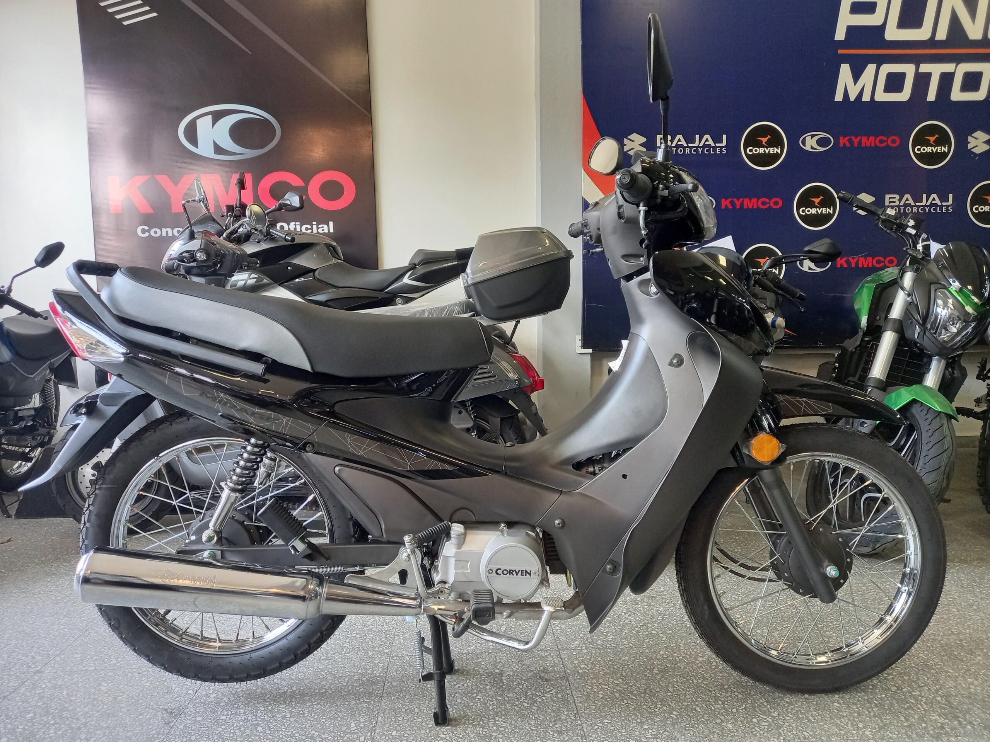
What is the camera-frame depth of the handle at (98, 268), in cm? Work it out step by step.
Edge pixels: (71, 264), (118, 270)
Real size across the view ~ 9.3 cm
Size in the image = sqrt((118 - 71)**2 + (270 - 264)**2) = 47 px
Focal length ~ 710 px
Depth = focal length * real size / size in the image = 710 * 9.3 / 47 = 140.5 cm
